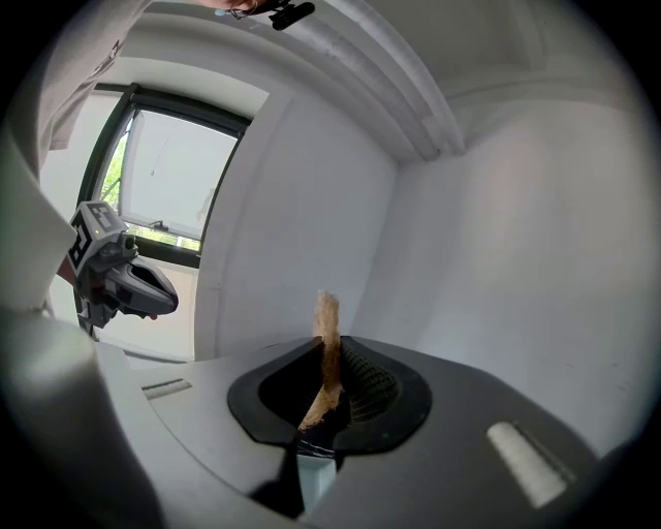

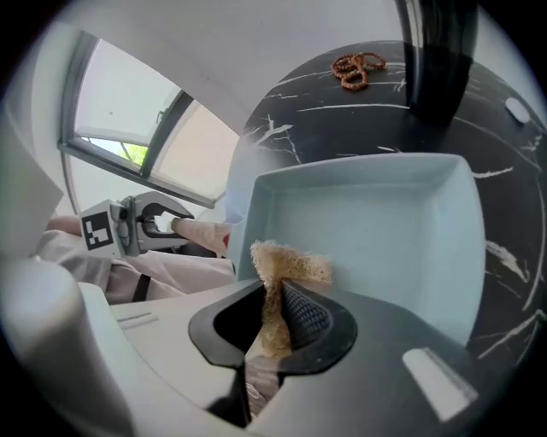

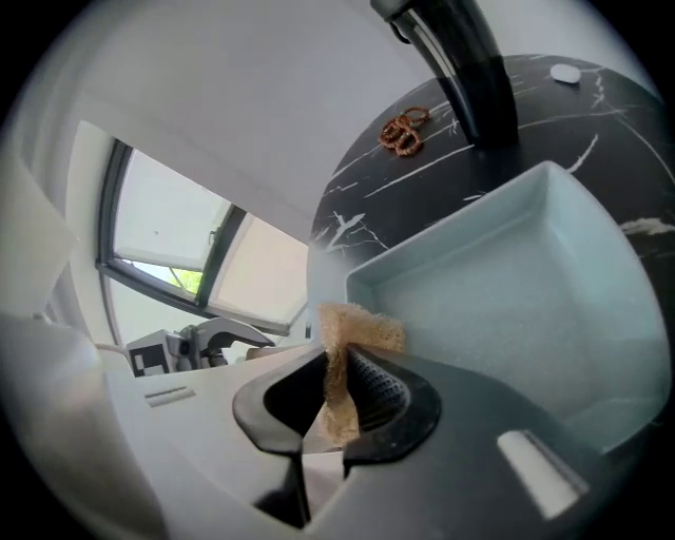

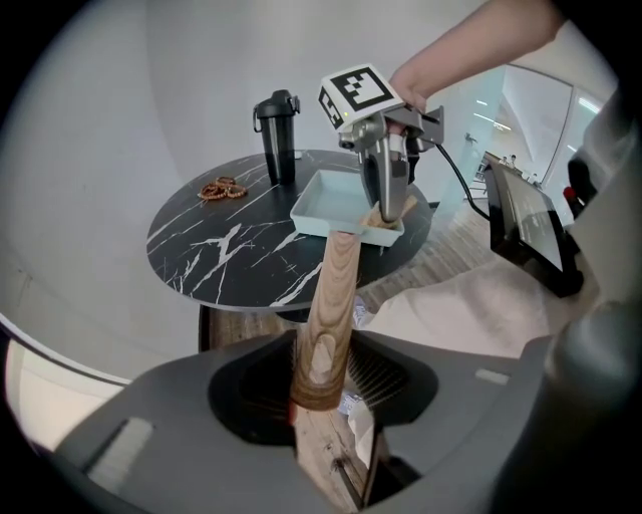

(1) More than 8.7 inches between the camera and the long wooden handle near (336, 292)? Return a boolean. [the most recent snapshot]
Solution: False
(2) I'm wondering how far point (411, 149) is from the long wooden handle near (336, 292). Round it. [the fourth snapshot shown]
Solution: 9 inches.
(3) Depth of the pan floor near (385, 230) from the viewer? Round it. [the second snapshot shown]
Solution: 4 inches.
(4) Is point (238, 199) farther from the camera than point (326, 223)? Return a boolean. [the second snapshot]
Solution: True
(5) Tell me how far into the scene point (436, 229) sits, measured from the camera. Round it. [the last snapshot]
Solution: 54 inches.
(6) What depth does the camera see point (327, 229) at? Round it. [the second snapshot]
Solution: 5 inches.
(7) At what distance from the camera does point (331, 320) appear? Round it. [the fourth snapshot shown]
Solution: 4 inches.
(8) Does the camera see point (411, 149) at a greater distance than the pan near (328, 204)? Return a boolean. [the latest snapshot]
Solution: False
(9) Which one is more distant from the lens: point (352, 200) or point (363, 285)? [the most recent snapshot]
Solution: Point (352, 200).
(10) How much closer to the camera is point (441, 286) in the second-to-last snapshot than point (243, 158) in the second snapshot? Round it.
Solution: 5 inches.
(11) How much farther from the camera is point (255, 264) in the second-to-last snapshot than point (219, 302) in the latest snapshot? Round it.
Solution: 34 inches.
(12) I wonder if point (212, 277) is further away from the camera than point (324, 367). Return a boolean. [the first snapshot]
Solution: True
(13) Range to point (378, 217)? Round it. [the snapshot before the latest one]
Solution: 8 inches.
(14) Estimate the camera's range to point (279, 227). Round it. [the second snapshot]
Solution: 6 inches.
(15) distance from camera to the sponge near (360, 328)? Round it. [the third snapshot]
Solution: 4 inches.
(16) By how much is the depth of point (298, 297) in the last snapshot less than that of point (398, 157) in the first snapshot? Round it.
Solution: 33 inches.
